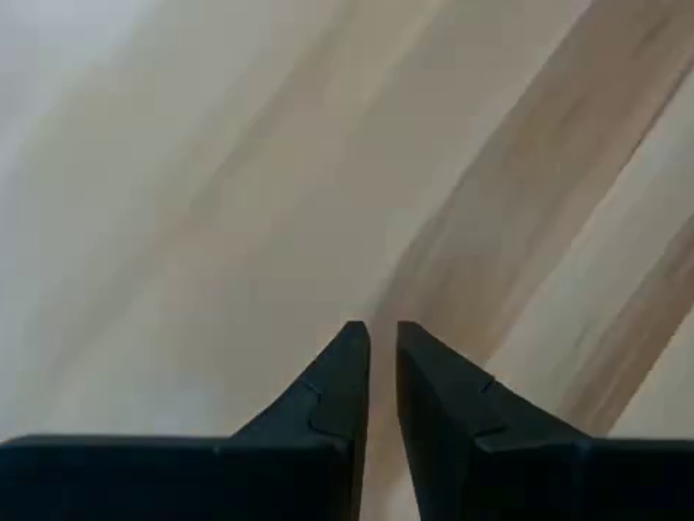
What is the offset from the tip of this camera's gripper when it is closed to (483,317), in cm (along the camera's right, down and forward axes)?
(3.7, -0.1, 4.7)

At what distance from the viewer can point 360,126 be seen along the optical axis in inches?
6.59

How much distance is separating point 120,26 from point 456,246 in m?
0.149

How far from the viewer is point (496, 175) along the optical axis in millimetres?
164

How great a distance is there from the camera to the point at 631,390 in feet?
0.500

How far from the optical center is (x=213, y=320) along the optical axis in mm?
157

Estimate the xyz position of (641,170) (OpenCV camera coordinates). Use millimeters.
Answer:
(103, -32, 164)

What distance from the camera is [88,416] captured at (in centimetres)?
15.3

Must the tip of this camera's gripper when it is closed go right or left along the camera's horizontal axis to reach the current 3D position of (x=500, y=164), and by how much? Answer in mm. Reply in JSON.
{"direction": "right", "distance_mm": 45}

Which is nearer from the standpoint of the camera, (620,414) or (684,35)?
(620,414)

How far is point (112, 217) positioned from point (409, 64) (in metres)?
0.120

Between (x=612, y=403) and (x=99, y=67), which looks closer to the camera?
(x=612, y=403)

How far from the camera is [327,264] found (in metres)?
0.160

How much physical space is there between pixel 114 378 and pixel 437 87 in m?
0.151

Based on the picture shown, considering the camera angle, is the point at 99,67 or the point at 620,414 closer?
the point at 620,414

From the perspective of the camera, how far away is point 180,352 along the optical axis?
0.156 metres

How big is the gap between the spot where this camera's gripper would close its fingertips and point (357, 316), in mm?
48

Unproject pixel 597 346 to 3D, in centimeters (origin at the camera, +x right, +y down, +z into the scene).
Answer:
(8.3, 2.9, 15.5)

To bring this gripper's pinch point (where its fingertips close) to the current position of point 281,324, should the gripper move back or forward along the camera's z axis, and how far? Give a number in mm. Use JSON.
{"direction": "forward", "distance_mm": 48}

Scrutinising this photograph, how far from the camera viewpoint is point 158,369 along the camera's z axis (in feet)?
0.509

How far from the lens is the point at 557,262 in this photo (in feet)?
0.523

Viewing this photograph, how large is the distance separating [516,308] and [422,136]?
6.8cm

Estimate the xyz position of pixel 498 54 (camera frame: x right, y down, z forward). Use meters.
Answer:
(0.055, -0.075, 0.171)

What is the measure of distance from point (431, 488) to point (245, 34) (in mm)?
164

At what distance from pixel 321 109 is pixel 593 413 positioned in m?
0.138
